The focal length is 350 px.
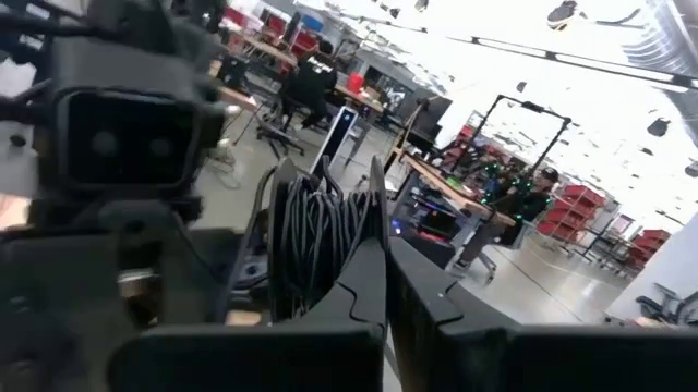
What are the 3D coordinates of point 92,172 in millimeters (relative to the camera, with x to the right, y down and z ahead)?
(-95, -8, 130)

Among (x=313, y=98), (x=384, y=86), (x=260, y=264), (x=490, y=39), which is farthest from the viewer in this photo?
(x=384, y=86)

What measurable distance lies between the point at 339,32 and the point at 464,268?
3939 millimetres

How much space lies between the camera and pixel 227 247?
151 mm

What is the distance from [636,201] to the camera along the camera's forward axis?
4831 mm

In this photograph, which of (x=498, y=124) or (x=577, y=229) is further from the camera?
(x=577, y=229)

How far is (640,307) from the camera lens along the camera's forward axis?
14.422 feet

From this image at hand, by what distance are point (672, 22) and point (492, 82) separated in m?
2.097

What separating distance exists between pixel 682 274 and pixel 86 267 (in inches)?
230.32

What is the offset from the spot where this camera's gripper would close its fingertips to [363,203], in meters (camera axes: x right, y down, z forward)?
(-0.005, -0.015, 0.004)

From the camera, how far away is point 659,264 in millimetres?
4403

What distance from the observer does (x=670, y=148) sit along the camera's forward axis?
4.585m

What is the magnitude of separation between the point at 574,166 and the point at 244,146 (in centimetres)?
455.4

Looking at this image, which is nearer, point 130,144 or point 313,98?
point 130,144

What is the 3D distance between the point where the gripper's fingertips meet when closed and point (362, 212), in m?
0.014

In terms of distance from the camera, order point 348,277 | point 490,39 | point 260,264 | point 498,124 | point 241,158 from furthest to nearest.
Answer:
1. point 490,39
2. point 498,124
3. point 241,158
4. point 260,264
5. point 348,277

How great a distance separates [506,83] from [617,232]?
104.83 inches

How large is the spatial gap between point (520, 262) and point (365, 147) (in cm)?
273.9

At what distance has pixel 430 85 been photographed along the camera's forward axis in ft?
16.858

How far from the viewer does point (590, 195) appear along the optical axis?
5.057 meters

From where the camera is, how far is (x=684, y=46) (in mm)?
3135

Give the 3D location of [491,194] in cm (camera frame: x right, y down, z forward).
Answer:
(140.6, 1.2, 342.9)

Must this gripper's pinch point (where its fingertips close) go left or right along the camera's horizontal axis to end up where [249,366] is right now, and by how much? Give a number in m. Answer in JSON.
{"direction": "left", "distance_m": 0.020}

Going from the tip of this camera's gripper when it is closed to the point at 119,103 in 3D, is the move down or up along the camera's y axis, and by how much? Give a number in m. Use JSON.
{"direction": "up", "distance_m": 0.050}

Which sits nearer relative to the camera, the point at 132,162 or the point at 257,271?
the point at 132,162

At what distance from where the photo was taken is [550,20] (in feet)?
13.020

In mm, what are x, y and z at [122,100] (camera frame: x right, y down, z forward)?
(-79, -33, 122)
